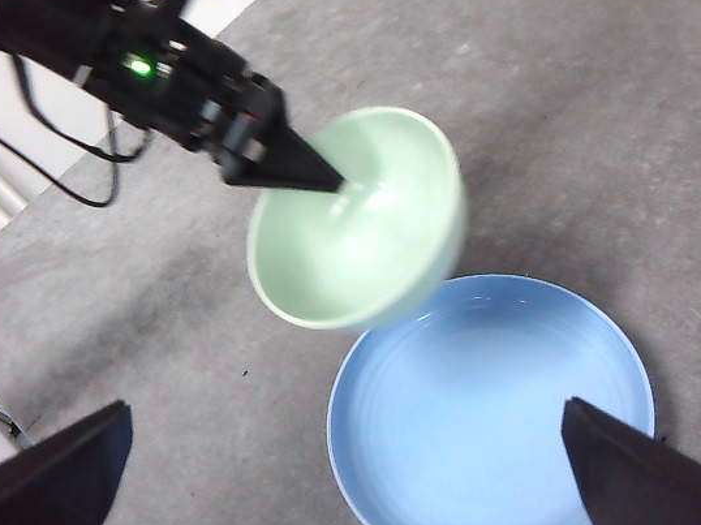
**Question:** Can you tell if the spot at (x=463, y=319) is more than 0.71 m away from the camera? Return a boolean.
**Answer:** false

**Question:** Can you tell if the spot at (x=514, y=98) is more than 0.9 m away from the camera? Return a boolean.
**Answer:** false

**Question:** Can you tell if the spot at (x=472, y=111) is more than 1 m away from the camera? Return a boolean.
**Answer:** false

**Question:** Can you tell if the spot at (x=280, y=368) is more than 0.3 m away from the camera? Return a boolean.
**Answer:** true

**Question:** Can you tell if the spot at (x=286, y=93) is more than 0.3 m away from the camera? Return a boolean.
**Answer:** true

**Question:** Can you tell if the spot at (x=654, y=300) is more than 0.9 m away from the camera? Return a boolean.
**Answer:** false

